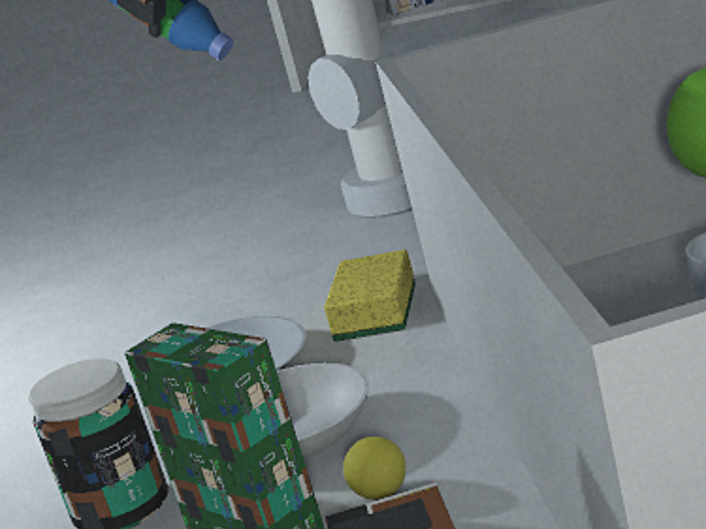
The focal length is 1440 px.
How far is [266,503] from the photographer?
86.1 centimetres

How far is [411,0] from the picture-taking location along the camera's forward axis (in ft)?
7.605

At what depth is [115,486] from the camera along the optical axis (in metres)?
1.011

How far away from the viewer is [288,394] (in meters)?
1.127

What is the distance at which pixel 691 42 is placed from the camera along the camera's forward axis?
47.29 inches

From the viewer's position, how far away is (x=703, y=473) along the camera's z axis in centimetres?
65.4

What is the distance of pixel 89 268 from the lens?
1.571 metres

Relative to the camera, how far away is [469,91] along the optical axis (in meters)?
1.188

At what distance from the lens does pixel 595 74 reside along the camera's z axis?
119.9 centimetres
